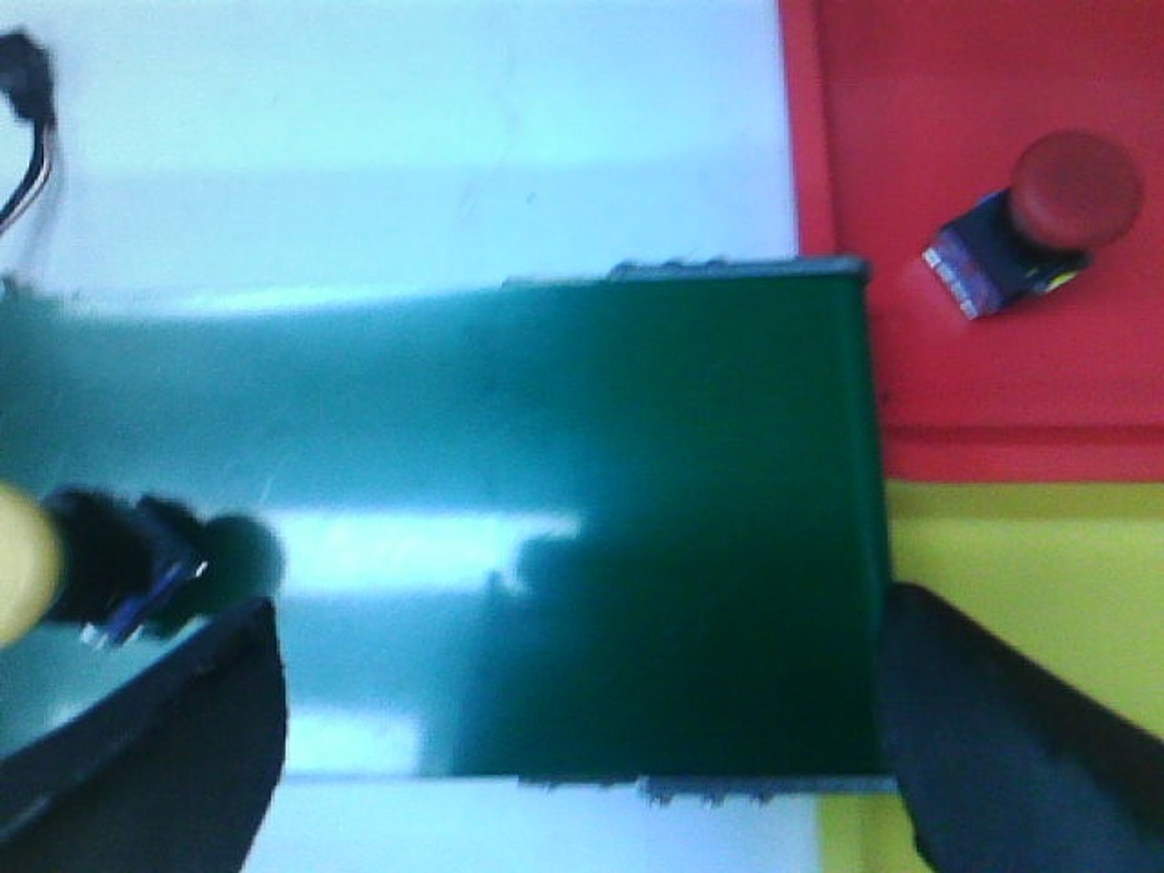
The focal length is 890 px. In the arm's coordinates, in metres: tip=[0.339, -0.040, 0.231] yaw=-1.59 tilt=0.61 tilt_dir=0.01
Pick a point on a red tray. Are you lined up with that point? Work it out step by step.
Red tray: at (919, 99)
Where the gripper would land if lowered straight down: (608, 650)
Gap right in the image ≈ 0.128 m
Gap up in the image ≈ 0.207 m
Image right, in the arm's axes = (cos(yaw), sin(yaw)) = (cos(-1.59), sin(-1.59)) = (-0.019, -1.000)
Image up, in the arm's axes = (-sin(yaw), cos(yaw)) = (1.000, -0.019)
Move = gap right × image right + gap up × image up = 0.128 × (-0.019, -1.000) + 0.207 × (1.000, -0.019) = (0.205, -0.132) m
New position = tip + move = (0.339, -0.040) + (0.205, -0.132) = (0.544, -0.172) m
Length of the move = √(0.205² + (-0.132)²) = 0.244 m
Lined up (within 0.02 m)? 0.244 ≥ 0.02, so no
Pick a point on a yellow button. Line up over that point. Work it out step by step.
Yellow button: at (30, 544)
Where the gripper would land if lowered straight down: (608, 650)
Gap right in the image ≈ -0.131 m
Gap up in the image ≈ 0.026 m
Image right, in the arm's axes = (cos(yaw), sin(yaw)) = (cos(-1.59), sin(-1.59)) = (-0.019, -1.000)
Image up, in the arm's axes = (-sin(yaw), cos(yaw)) = (1.000, -0.019)
Move = gap right × image right + gap up × image up = -0.131 × (-0.019, -1.000) + 0.026 × (1.000, -0.019) = (0.028, 0.131) m
New position = tip + move = (0.339, -0.040) + (0.028, 0.131) = (0.367, 0.091) m
Length of the move = √(0.028² + 0.131²) = 0.134 m
Lined up before moving (within 0.02 m)? 0.134 ≥ 0.02, so no
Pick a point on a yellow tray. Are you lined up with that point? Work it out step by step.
Yellow tray: at (1057, 564)
Where the gripper would land if lowered straight down: (608, 650)
Gap right in the image ≈ 0.161 m
Gap up in the image ≈ 0.026 m
Image right, in the arm's axes = (cos(yaw), sin(yaw)) = (cos(-1.59), sin(-1.59)) = (-0.019, -1.000)
Image up, in the arm's axes = (-sin(yaw), cos(yaw)) = (1.000, -0.019)
Move = gap right × image right + gap up × image up = 0.161 × (-0.019, -1.000) + 0.026 × (1.000, -0.019) = (0.023, -0.161) m
New position = tip + move = (0.339, -0.040) + (0.023, -0.161) = (0.362, -0.201) m
Length of the move = √(0.023² + (-0.161)²) = 0.163 m
Lined up (within 0.02 m)? 0.163 ≥ 0.02, so no
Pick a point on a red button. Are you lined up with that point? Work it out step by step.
Red button: at (1077, 186)
Where the gripper would land if lowered straight down: (608, 650)
Gap right in the image ≈ 0.144 m
Gap up in the image ≈ 0.131 m
Image right, in the arm's axes = (cos(yaw), sin(yaw)) = (cos(-1.59), sin(-1.59)) = (-0.019, -1.000)
Image up, in the arm's axes = (-sin(yaw), cos(yaw)) = (1.000, -0.019)
Move = gap right × image right + gap up × image up = 0.144 × (-0.019, -1.000) + 0.131 × (1.000, -0.019) = (0.128, -0.146) m
New position = tip + move = (0.339, -0.040) + (0.128, -0.146) = (0.467, -0.186) m
Length of the move = √(0.128² + (-0.146)²) = 0.194 m
Lined up (within 0.02 m)? 0.194 ≥ 0.02, so no
